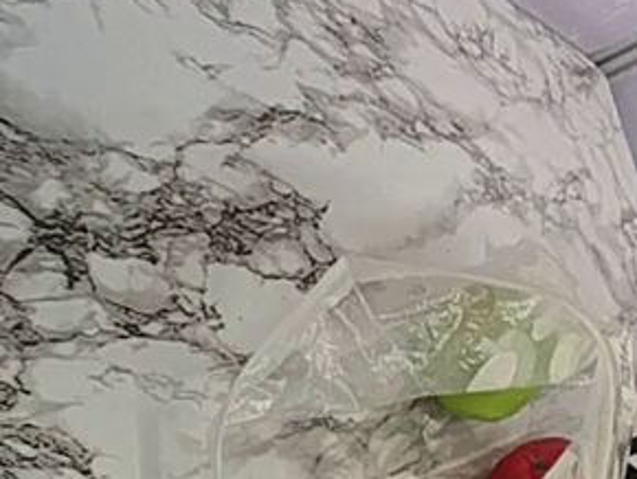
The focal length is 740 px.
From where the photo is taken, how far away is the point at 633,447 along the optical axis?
45.1 centimetres

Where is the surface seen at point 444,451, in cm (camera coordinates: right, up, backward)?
(7.4, -12.0, -40.9)

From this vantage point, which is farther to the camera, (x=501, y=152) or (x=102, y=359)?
(x=501, y=152)

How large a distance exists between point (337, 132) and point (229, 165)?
94mm

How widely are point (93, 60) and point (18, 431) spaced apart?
167 millimetres

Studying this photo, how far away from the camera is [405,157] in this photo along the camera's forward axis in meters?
0.473

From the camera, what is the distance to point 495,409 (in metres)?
0.393

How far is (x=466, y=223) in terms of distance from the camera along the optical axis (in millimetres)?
505

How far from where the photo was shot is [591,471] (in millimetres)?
321

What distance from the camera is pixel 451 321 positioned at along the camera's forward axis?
1.036 ft

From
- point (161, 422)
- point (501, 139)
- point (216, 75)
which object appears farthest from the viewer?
point (501, 139)

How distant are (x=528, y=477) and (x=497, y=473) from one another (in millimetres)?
22

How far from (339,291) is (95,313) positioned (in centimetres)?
9.5

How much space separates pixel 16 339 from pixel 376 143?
26.7cm

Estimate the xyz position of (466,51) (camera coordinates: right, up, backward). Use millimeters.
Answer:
(127, 154, -601)

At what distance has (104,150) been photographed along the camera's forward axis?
0.997 feet

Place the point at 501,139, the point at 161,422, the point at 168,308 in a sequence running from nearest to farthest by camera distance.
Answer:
1. the point at 161,422
2. the point at 168,308
3. the point at 501,139

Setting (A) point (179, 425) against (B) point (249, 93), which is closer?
(A) point (179, 425)

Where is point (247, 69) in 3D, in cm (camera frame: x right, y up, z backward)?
(-3.7, 9.1, -38.9)

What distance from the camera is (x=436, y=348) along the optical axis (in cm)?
31.7

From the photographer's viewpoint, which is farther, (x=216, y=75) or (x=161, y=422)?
(x=216, y=75)

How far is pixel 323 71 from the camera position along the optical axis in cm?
44.0

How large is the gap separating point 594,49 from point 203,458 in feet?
2.610
